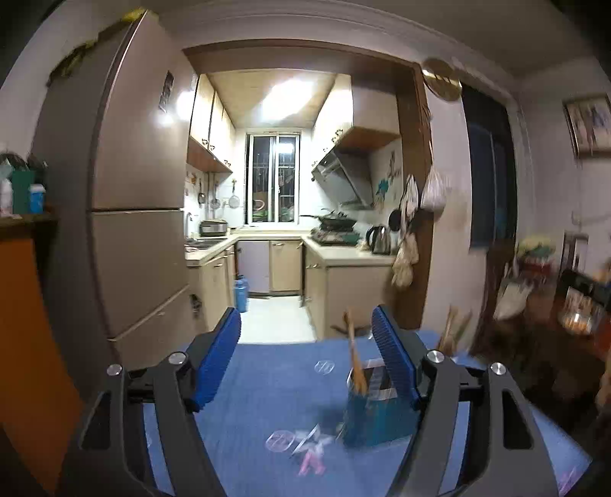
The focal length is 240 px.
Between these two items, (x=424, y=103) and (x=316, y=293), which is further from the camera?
(x=316, y=293)

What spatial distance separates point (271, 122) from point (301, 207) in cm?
130.6

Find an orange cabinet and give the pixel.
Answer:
(23,325)

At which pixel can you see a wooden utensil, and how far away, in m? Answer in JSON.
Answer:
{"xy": [355, 359], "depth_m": 0.304}

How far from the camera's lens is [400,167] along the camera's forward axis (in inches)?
59.79

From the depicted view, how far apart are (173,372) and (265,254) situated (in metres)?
2.829

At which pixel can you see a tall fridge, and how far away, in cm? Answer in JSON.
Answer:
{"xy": [138, 214], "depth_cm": 59.4}

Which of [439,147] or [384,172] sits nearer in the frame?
[439,147]

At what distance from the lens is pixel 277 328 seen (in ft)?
7.090

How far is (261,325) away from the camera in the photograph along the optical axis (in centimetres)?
221.3

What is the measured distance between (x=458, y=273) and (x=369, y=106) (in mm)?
1276

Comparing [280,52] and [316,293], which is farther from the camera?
[316,293]

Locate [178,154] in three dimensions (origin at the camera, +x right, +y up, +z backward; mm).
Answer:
(-546, 418, -821)

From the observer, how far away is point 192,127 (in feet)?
4.580

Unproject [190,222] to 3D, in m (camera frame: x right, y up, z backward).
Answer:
(-1.284, 0.339, -2.341)

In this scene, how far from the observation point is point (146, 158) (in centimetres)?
59.7

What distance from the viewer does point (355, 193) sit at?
2.196m

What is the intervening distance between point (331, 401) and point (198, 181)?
114.36 inches

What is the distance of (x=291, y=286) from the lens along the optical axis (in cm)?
297.5

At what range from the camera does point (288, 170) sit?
3.308 metres
